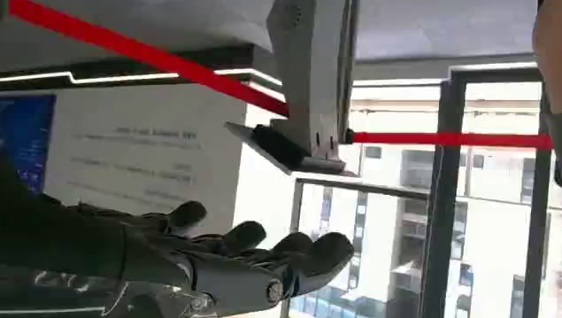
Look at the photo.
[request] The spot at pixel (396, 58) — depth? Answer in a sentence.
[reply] Along the camera's viewing axis, the spot at pixel (396, 58) is 10.3 feet out.
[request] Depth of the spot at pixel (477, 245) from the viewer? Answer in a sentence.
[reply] From the lens, the spot at pixel (477, 245) is about 10.4 feet away.
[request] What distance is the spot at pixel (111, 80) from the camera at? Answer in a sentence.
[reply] The spot at pixel (111, 80) is at a depth of 13.0 feet.
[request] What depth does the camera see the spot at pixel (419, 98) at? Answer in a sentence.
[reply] Relative to the camera, the spot at pixel (419, 98) sits at a depth of 11.3 feet.
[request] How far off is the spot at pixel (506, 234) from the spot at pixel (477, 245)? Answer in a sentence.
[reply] distance from the spot at pixel (477, 245) to the spot at pixel (506, 234) is roughly 0.7 feet
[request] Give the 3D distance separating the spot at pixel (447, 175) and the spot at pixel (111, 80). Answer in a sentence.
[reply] Measured in 3D, the distance from the spot at pixel (447, 175) to the spot at pixel (111, 80) is 11.2 feet.
